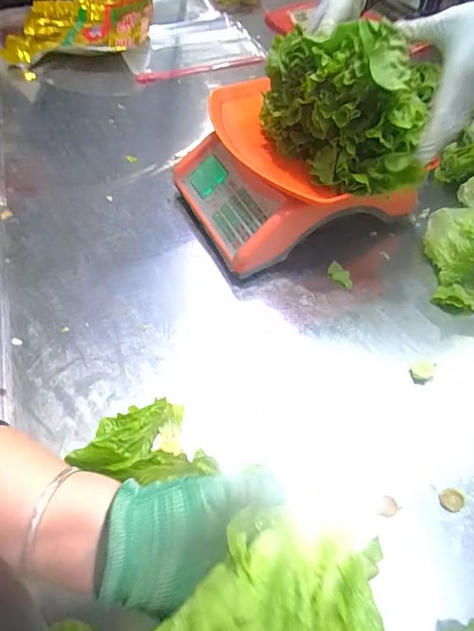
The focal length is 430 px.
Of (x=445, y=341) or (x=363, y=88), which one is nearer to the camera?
(x=363, y=88)

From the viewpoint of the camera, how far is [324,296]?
0.57 m

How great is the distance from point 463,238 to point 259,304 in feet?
0.94

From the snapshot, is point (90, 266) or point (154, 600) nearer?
point (154, 600)

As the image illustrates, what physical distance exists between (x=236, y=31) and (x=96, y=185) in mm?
686

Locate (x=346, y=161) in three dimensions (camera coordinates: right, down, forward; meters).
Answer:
(0.125, -0.175, 0.488)

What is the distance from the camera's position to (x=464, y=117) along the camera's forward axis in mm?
489

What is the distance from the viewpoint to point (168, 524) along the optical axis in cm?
24.7

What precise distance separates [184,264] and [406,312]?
304 millimetres

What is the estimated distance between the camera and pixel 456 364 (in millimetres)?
505

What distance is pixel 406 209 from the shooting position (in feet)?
2.03

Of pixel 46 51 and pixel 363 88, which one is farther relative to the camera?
pixel 46 51

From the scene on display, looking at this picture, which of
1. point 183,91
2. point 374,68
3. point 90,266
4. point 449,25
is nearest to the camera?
point 374,68

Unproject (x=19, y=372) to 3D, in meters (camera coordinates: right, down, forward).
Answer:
(-0.250, 0.065, 0.494)

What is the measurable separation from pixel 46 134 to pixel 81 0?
61.3cm

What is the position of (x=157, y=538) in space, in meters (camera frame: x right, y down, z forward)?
(-0.045, 0.127, 0.244)

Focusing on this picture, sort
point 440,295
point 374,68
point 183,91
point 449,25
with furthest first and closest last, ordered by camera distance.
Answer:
point 183,91 → point 440,295 → point 449,25 → point 374,68

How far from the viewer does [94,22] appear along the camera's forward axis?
1.13 metres

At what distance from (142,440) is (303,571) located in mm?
220

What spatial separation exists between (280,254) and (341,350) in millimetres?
152

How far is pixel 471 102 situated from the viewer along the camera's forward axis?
486mm

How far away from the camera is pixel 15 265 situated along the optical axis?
601mm

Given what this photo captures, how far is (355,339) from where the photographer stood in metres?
0.53
